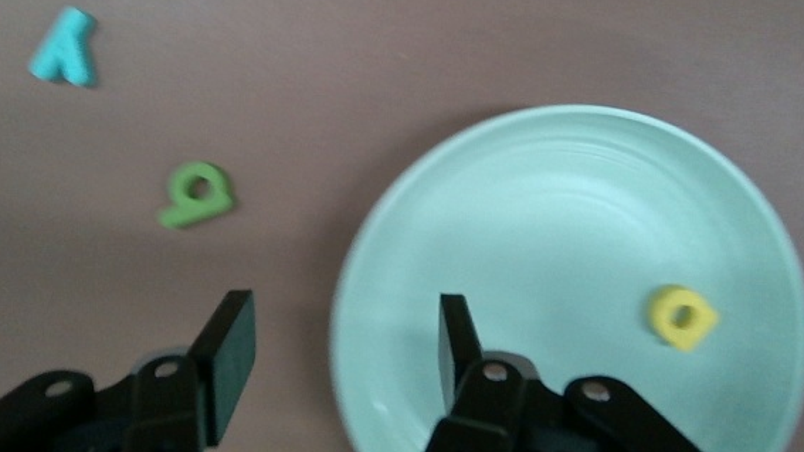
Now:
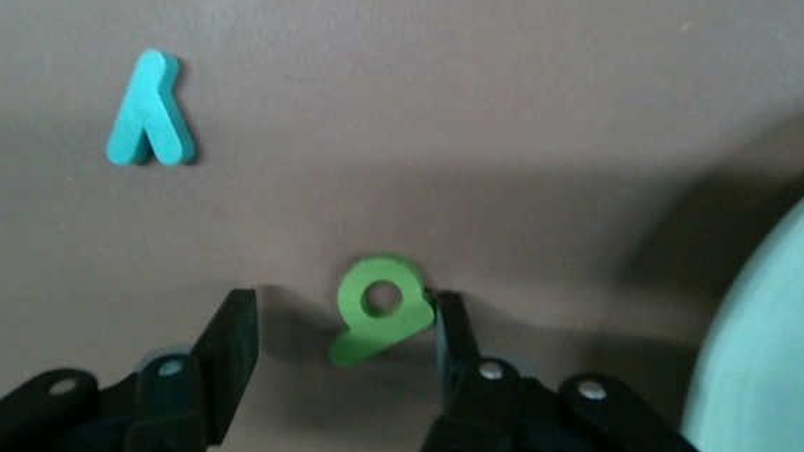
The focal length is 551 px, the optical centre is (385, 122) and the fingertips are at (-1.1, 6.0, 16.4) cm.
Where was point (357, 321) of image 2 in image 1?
[179, 200]
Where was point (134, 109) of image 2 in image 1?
[54, 44]
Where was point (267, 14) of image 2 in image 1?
out of view
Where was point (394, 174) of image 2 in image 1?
[218, 112]
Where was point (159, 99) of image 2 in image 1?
[74, 42]
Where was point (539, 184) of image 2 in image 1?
[305, 130]
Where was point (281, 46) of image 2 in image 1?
[161, 21]
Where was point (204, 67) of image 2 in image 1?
[108, 25]
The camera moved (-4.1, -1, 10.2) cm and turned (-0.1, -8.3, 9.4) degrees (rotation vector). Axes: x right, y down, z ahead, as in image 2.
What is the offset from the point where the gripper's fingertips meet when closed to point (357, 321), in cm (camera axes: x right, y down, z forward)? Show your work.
In image 1: (179, 200)
Lens distortion: small
Without the rotation = (179, 200) rotated by (0.1, 8.3, -9.4) degrees = (280, 221)
Parallax in y = 221 - 321 = -100 px
Pixels from centre = 221 - 122 = 99 px
Depth = (focal length * move down - pixels from centre * move ahead) / parallax = (551 * (-1) - 99 * 10.2) / (-100) = (-551 - 1009.8) / (-100) = -1560.8 / (-100) = 15.6 cm
Right of the camera = (x - centre x) * depth / focal length = (357 - 385) * 15.6 / 551 = -0.8 cm
Down from the camera = (y - centre y) * depth / focal length = (321 - 122) * 15.6 / 551 = 5.6 cm
From the fingertips = (right, down, depth) - fingertips = (-0.8, 5.6, 15.6) - (-1.1, 6.0, 16.4) = (0.3, -0.4, -0.8) cm
If I closed now, would that point be between the fingertips? yes
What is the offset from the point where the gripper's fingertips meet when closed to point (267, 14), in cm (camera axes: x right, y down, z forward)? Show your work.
In image 1: out of view, so can't triangulate
Depth by eye ≈ 16.0 cm
Right of the camera = (x - centre x) * depth / focal length = (267 - 385) * 16.0 / 551 = -3.4 cm
Down from the camera = (y - centre y) * depth / focal length = (14 - 122) * 16.0 / 551 = -3.1 cm
From the fingertips = (right, down, depth) - fingertips = (-3.4, -3.1, 16.0) - (-1.1, 6.0, 16.4) = (-2.3, -9.1, -0.4) cm
If I closed now, would that point be between the fingertips? no
